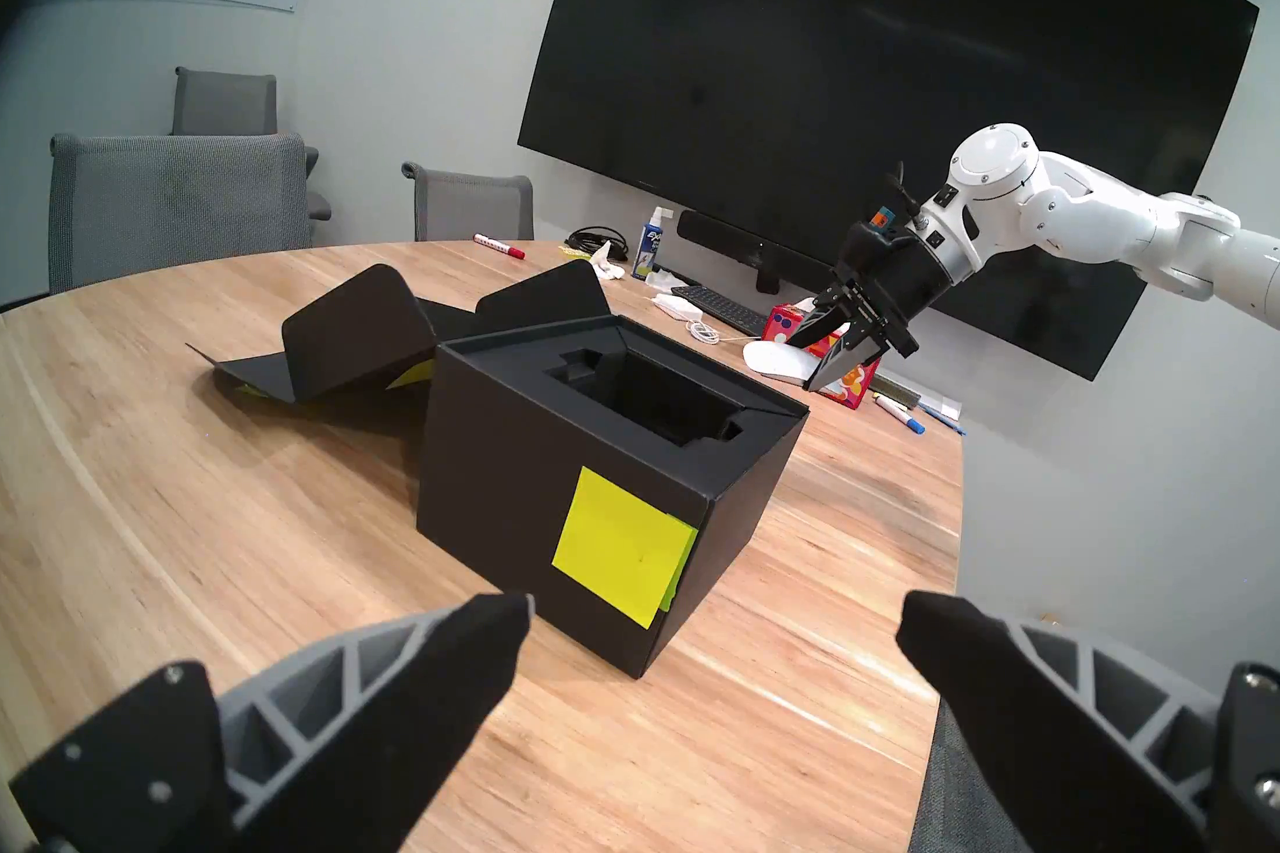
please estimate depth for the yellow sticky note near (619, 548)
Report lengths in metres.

0.354

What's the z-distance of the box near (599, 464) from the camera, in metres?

0.337

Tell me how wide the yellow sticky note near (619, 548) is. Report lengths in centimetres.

8.2

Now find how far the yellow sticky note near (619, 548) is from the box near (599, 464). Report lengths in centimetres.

5.7

